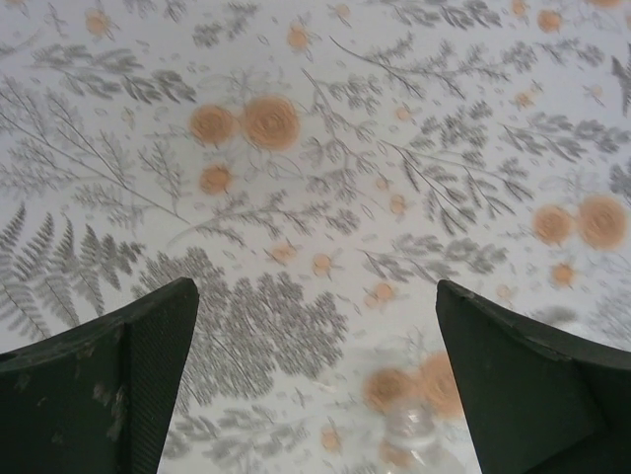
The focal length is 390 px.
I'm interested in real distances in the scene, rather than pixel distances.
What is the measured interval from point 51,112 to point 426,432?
337 millimetres

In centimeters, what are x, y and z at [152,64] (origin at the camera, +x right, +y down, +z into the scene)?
(-11.2, -12.1, 26.8)

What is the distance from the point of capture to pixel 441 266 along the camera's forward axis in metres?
0.277

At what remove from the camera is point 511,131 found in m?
0.292

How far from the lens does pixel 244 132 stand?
27.1 centimetres

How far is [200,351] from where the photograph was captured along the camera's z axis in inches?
10.07

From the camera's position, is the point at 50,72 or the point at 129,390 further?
the point at 50,72

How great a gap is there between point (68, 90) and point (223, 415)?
0.243 m

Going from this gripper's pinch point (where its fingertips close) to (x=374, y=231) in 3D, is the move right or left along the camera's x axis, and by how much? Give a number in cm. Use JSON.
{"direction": "right", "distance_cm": 4.3}

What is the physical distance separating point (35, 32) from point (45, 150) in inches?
3.27

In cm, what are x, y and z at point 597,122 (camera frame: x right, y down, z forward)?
(22.5, -9.0, 30.0)

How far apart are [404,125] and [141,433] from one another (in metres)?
0.252

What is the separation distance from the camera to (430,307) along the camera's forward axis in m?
0.274

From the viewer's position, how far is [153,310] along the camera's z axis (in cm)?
11.2

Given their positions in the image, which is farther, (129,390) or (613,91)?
(613,91)

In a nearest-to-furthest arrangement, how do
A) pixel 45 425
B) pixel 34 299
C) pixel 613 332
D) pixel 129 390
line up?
pixel 45 425 → pixel 129 390 → pixel 34 299 → pixel 613 332

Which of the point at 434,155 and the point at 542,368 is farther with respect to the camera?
the point at 434,155

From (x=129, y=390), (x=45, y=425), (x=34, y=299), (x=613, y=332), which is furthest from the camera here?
(x=613, y=332)

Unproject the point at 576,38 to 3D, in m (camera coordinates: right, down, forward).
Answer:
(0.210, -0.159, 0.304)

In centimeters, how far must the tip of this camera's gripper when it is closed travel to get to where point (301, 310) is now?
12.0

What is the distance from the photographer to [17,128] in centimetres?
25.6

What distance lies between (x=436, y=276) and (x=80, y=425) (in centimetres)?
24.1

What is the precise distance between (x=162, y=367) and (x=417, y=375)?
0.661 ft

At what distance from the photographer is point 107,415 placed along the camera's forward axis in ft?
0.292

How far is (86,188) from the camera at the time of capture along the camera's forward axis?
10.12 inches

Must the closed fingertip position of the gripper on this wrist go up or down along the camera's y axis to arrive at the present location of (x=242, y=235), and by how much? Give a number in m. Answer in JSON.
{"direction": "up", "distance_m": 0.020}

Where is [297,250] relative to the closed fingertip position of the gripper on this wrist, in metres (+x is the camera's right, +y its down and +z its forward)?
(-0.011, -0.010, 0.119)
